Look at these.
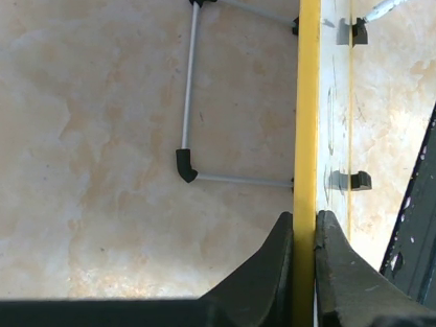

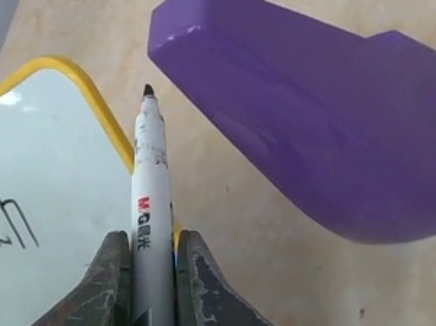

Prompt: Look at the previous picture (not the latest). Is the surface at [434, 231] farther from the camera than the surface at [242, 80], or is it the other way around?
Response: That's the surface at [434, 231].

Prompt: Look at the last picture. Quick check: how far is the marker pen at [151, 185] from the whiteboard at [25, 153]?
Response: It's about 0.197m.

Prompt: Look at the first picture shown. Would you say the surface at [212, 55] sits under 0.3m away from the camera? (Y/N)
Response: N

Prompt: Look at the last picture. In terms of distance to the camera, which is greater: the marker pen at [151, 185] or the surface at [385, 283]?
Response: The more distant is the surface at [385, 283].

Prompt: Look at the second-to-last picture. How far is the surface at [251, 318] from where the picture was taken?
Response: 0.066m.

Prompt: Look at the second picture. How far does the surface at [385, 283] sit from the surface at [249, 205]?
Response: 0.132m

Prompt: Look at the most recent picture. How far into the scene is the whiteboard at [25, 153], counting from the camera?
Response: That's 0.329m.

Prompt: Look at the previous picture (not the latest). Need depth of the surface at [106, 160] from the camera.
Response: That's 0.333m.

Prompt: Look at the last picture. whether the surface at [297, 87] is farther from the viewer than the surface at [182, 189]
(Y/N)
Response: N

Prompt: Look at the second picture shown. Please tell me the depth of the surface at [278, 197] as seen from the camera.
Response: 0.467m from the camera.

